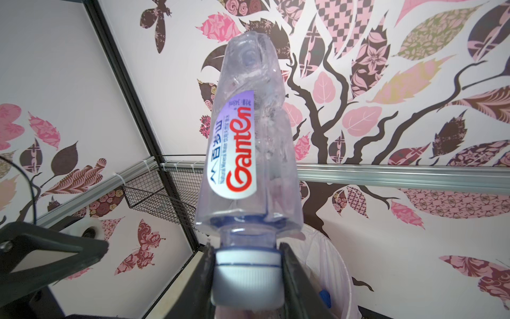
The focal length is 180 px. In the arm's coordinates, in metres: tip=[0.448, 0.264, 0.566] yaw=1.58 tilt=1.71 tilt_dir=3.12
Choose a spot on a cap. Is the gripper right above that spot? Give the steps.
Cap: pixel (248, 275)
Spot straight below the gripper: (245, 253)
Offset right in the picture ≈ 0.003 m
Offset up in the picture ≈ -0.019 m
Picture right, in the arm's axes = (cos(yaw), sin(yaw)) = (cos(1.58), sin(1.58)) = (-0.009, 1.000)
Picture up, in the arm's axes = (-sin(yaw), cos(yaw)) = (-1.000, -0.009)
Move = offset right × picture right + offset up × picture up = 0.003 × (-0.009, 1.000) + (-0.019) × (-1.000, -0.009) = (0.019, 0.003) m
New position = tip + move = (0.448, 0.264) + (0.019, 0.003) = (0.467, 0.267) m
Length of the move = √(0.019² + 0.003²) = 0.019 m
Lined up (within 0.02 m)? 0.019 < 0.02, so yes
